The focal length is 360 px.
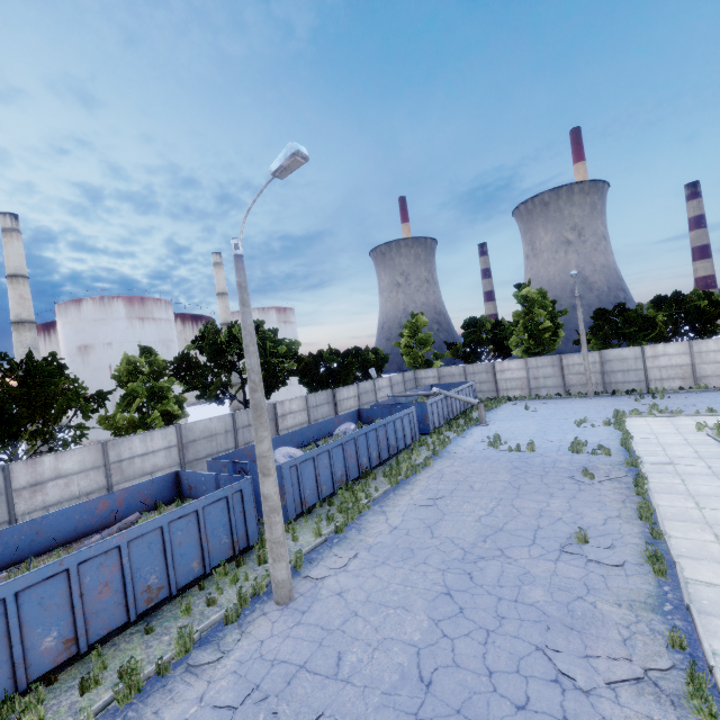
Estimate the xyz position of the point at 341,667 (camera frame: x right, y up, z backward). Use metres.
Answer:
(-0.34, -5.71, -6.68)

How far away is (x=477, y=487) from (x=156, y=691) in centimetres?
1137

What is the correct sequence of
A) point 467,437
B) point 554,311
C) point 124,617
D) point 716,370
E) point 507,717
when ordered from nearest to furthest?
point 507,717 → point 124,617 → point 467,437 → point 716,370 → point 554,311

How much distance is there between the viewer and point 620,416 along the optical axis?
21.3 meters

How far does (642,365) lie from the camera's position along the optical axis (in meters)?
29.1

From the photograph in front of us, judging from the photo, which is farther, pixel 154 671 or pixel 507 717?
pixel 154 671

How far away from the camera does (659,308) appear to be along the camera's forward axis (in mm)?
32031

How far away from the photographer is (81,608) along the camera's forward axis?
7734 millimetres

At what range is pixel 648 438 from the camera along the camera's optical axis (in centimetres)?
1742

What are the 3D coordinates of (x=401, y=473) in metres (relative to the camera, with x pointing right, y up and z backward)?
(1.91, -5.26, -16.73)

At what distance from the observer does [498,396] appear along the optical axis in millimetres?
35219

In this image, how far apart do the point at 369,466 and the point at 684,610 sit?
40.1 feet

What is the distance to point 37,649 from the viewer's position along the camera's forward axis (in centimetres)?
713

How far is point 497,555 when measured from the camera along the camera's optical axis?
955 cm

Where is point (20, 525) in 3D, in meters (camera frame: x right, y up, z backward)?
(-9.63, -4.71, -10.22)

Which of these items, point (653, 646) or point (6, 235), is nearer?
point (653, 646)

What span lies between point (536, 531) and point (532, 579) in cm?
234

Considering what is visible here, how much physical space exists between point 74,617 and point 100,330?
143 feet

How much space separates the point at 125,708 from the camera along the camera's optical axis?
644cm

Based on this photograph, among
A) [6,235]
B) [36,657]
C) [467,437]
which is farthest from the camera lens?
[6,235]

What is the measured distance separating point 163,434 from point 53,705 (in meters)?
10.8

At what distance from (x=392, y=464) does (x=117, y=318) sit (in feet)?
133

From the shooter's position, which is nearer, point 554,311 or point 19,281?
point 554,311
